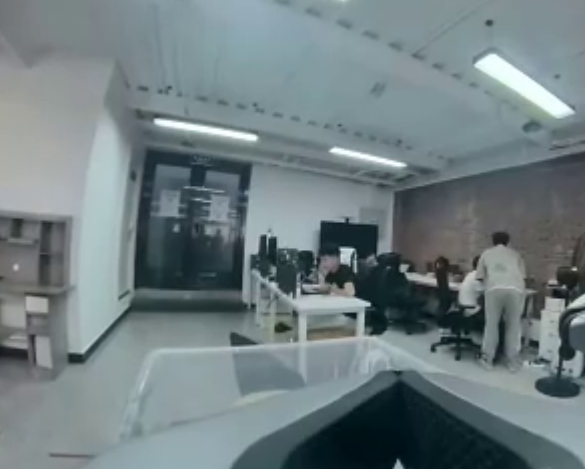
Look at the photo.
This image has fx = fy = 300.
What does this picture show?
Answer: It shows an office with white desks, black chairs and a few people, seen past a blurry grey and black object in the foreground.
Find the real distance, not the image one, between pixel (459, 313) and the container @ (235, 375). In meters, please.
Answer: Roughly 3.14 metres.
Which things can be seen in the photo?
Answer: People, desks, office chairs, a dark screen, glass doors, ceiling lights, a shelf unit and a brick wall are in view.
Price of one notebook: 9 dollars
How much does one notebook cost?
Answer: 9 dollars
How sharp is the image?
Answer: Soft and somewhat blurry
